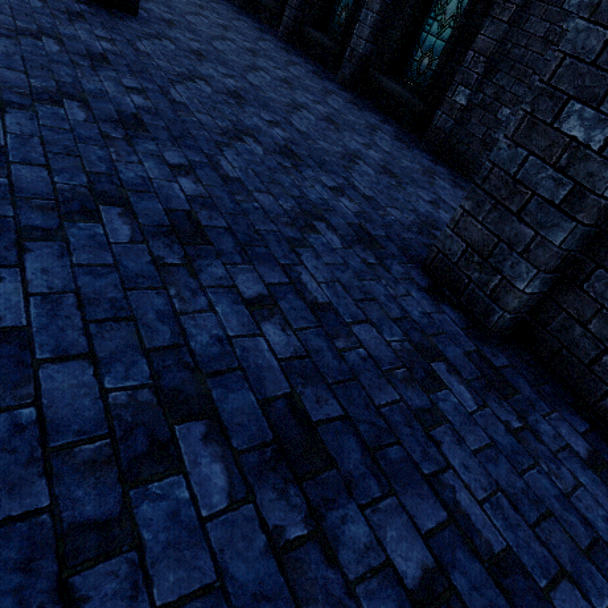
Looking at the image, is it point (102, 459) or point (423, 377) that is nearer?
point (102, 459)

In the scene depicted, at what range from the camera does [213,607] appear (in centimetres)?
125

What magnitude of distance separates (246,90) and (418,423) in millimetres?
5073

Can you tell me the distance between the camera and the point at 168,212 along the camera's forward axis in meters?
2.71

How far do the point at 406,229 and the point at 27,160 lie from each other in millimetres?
2938

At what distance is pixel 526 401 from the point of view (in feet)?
8.34

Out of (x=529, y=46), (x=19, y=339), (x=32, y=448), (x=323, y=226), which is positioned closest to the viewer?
(x=32, y=448)

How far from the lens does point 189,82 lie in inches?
193

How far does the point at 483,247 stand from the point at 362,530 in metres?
2.15

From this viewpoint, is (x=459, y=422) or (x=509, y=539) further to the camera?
(x=459, y=422)

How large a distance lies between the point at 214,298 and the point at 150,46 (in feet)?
15.6

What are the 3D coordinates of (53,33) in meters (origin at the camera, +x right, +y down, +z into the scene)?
(-2.51, -2.75, 4.43)

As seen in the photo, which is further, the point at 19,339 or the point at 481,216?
the point at 481,216

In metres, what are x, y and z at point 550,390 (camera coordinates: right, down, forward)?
(1.66, 0.58, 2.73)

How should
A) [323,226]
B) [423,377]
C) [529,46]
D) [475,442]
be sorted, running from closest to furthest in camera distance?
[475,442]
[423,377]
[323,226]
[529,46]

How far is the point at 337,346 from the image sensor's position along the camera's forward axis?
2299mm

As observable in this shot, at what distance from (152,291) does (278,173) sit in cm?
210

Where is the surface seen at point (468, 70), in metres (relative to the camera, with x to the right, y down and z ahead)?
(2.62, -3.70, 6.36)

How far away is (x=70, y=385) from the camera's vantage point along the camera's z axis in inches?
63.7

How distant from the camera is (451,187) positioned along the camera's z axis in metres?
5.83

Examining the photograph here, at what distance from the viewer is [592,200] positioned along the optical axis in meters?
2.34

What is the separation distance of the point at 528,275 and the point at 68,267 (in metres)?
2.66

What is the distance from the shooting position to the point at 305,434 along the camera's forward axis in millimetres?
1803
